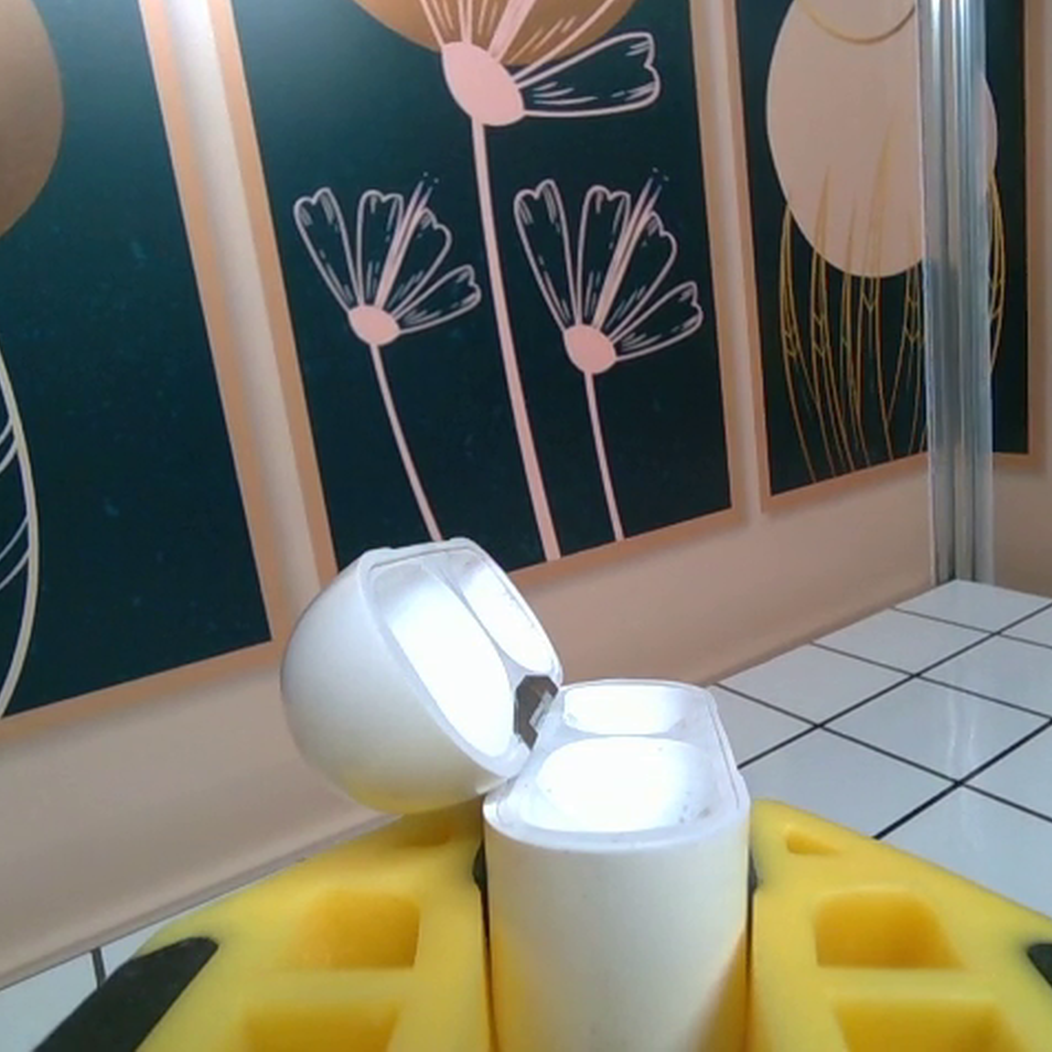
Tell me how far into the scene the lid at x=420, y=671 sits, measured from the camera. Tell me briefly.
Approximately 8.5 cm.

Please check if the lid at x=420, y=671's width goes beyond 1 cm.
yes

